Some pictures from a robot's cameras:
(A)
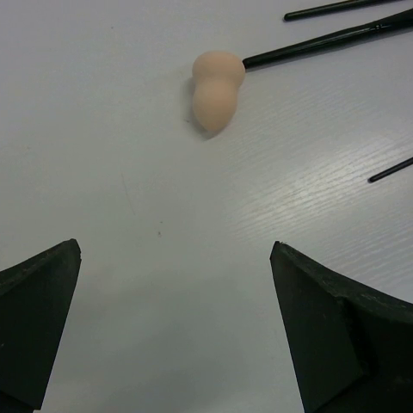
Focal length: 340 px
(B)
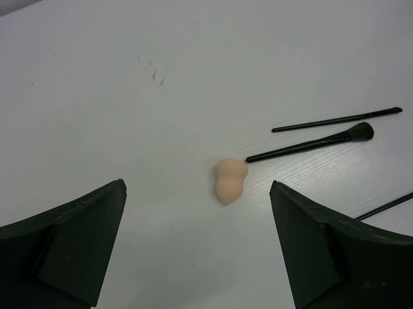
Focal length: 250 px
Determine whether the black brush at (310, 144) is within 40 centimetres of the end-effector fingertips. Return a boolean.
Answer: True
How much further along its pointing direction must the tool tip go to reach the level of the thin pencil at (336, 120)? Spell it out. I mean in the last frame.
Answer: Seventeen centimetres
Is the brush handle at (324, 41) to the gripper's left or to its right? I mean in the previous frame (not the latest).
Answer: Right
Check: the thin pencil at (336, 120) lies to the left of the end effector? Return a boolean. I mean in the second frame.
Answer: False
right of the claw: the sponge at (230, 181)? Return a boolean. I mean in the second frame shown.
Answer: True
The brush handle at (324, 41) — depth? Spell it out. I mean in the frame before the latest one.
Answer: Twenty-seven centimetres
